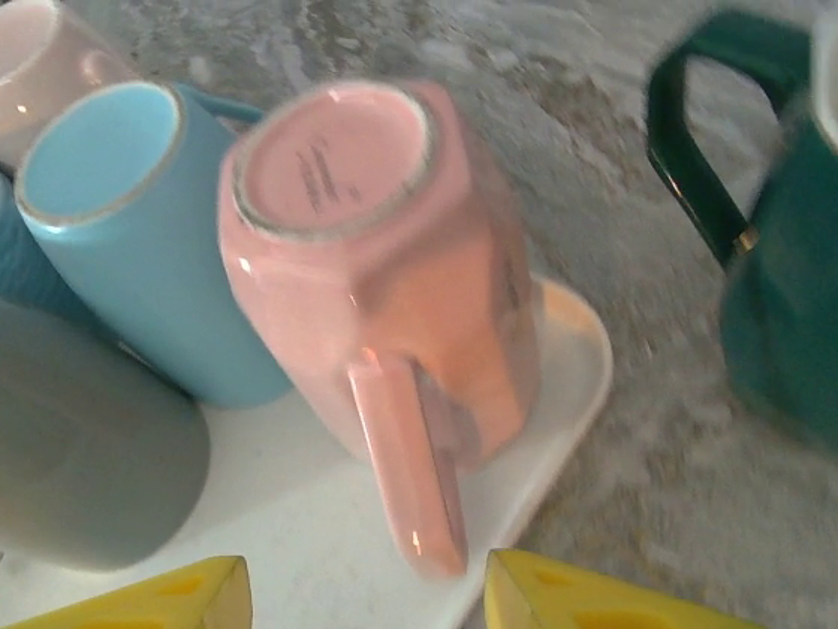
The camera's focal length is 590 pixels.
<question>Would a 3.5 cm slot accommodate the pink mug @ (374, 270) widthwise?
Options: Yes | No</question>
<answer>No</answer>
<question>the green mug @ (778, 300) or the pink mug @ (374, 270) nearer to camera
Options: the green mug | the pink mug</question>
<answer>the pink mug</answer>
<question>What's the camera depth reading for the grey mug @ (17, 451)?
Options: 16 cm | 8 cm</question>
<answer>16 cm</answer>
